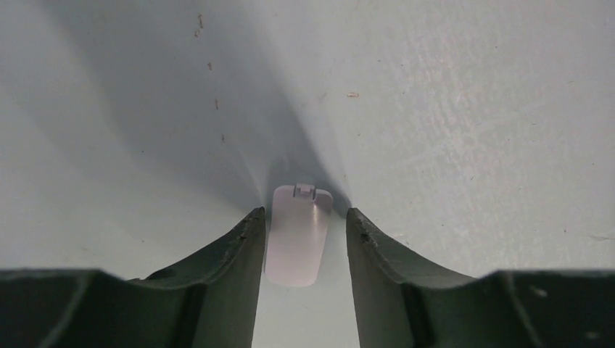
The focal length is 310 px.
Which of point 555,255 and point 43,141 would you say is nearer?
point 43,141

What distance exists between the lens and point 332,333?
0.183 metres

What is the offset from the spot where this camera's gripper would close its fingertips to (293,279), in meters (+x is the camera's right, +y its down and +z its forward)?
(-0.007, 0.037, 0.017)

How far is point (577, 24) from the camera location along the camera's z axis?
117 mm

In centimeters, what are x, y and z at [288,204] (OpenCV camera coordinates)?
(-1.0, 1.4, 14.8)

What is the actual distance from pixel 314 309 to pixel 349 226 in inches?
2.51

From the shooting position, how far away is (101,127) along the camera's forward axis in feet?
0.436

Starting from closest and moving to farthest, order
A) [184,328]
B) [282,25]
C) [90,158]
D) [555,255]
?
[184,328]
[282,25]
[90,158]
[555,255]

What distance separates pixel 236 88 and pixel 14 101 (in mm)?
93

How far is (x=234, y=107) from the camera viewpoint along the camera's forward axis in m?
0.129

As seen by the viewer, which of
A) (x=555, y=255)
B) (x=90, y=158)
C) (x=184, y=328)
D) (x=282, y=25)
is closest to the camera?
(x=184, y=328)

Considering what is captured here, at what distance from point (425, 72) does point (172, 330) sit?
0.120 metres

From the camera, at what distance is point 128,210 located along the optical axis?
0.149 meters

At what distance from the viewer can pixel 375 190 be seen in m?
0.145

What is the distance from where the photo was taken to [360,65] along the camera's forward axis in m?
0.123

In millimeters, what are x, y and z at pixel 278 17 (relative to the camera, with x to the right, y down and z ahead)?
(-12, -58, 116)

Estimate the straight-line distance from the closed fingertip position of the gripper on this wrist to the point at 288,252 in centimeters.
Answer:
2.4

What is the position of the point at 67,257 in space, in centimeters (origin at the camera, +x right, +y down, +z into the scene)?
(-12.6, 4.3, 16.0)

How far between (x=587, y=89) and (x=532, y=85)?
0.076 feet

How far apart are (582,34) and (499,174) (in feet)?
0.200

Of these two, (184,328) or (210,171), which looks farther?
(210,171)

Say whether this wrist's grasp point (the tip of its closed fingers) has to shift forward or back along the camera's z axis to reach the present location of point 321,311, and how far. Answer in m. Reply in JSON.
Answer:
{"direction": "forward", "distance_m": 0.027}

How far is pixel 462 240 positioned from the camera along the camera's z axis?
157 mm

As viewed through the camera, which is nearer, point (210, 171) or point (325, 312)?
point (210, 171)

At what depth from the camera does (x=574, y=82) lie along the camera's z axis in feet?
0.411

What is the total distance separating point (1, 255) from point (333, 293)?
174 millimetres

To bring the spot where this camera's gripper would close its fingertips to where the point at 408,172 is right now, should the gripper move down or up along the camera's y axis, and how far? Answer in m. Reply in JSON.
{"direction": "up", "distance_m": 0.020}
